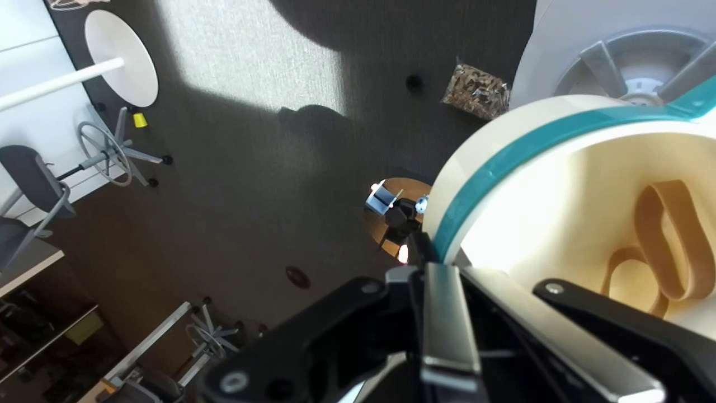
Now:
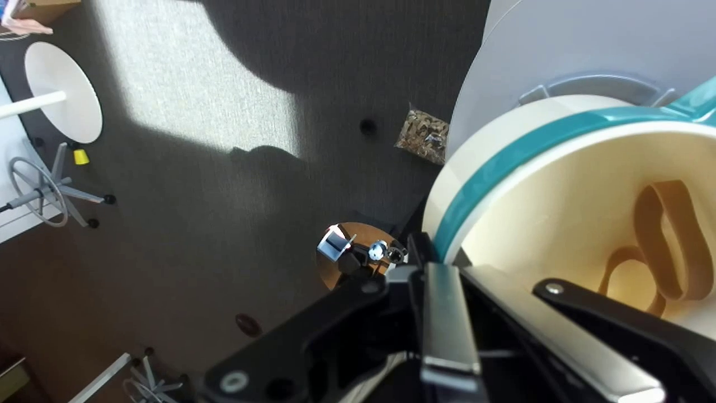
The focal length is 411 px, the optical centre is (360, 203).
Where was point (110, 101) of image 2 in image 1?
[164, 65]
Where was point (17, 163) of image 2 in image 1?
[84, 127]
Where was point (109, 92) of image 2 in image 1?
[164, 57]
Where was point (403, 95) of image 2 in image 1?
[450, 49]
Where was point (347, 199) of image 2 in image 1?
[393, 156]
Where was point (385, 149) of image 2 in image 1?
[431, 105]
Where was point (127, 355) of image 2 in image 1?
[188, 303]
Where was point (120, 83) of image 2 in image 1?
[173, 47]
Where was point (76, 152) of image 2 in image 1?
[135, 116]
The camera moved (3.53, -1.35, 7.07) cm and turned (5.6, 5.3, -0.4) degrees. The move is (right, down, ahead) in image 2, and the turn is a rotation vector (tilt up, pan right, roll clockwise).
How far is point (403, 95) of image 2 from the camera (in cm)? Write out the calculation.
Match in image 1: (450, 49)
Lens distortion: small
Corrected for the turn = (450, 49) rotated by (-5.6, -5.3, 0.4) degrees = (410, 96)
Disparity in x = 410 - 403 = 7 px, too small to triangulate
Depth ≈ 161.5 cm
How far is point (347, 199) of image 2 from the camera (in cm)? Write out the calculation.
Match in image 1: (393, 156)
Lens distortion: small
Corrected for the turn = (393, 156) rotated by (-5.6, -5.3, 0.4) degrees = (355, 197)
Disparity in x = 355 - 347 = 8 px, too small to triangulate
Depth ≈ 199.5 cm
